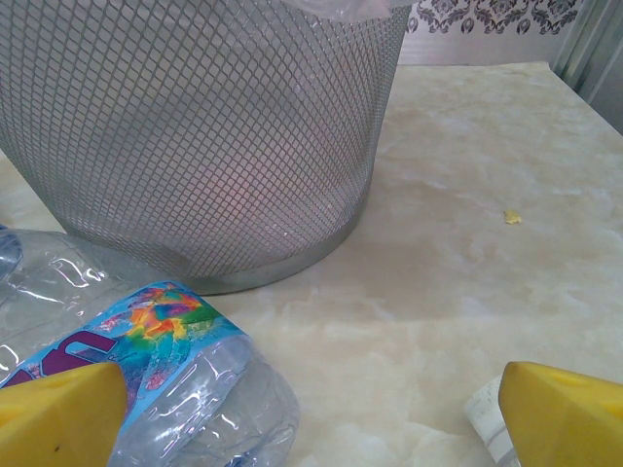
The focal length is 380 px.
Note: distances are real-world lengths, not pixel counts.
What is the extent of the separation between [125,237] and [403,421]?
0.514 feet

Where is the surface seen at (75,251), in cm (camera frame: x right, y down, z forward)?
(-11.7, 0.7, 18.8)

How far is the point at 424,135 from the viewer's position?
0.33 m

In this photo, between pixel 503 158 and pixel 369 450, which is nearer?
pixel 369 450

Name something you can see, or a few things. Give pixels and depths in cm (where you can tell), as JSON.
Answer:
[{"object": "mesh bin", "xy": [195, 136]}, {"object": "crushed rainbow-labelled bottle", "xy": [175, 360], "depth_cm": 13.1}]

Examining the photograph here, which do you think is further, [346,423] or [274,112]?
[346,423]

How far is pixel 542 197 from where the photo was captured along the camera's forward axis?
27.3cm

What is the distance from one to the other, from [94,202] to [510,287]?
222 mm

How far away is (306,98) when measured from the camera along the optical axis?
0.14m

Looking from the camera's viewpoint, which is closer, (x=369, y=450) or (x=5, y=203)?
(x=369, y=450)

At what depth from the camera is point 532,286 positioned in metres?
0.22

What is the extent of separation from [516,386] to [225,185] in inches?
4.85

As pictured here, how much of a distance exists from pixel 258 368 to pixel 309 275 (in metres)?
0.09

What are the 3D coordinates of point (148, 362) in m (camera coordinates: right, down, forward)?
(-0.056, 0.043, 0.130)

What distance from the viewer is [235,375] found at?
0.13 meters

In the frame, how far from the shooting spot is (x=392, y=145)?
31.7 cm

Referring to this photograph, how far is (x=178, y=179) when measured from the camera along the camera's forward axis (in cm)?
15.4

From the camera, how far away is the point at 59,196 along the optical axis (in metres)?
0.18
